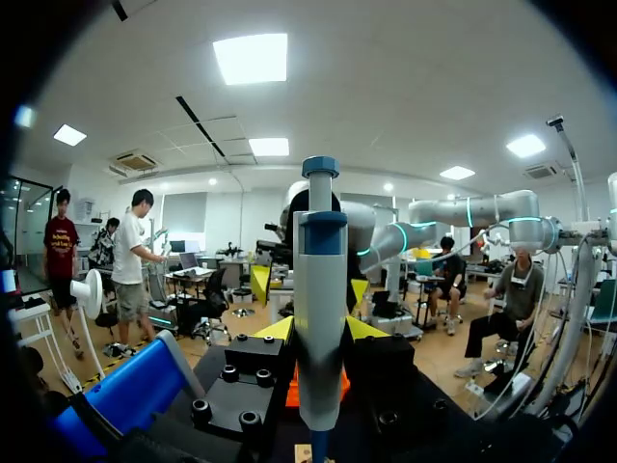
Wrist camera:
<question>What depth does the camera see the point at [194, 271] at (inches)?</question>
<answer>82 inches, roughly.</answer>
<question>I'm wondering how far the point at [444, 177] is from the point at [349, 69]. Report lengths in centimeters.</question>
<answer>Around 368 centimeters.</answer>
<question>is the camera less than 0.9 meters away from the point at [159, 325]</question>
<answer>No.</answer>
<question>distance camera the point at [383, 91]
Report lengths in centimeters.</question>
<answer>I'd say 157 centimeters.</answer>
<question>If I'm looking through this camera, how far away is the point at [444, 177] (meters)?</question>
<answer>Depth: 3.89 meters.</answer>
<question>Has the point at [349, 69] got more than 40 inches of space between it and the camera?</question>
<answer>Yes.</answer>
